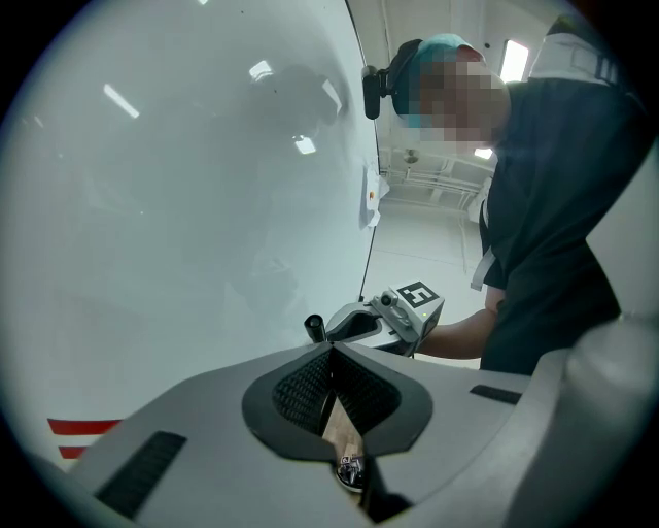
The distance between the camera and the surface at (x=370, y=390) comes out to 0.07 metres.
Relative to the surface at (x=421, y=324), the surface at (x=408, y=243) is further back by 2.03 metres.
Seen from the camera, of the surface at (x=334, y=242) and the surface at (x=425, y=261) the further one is the surface at (x=425, y=261).
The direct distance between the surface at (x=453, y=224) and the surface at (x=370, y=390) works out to 2.98 metres.
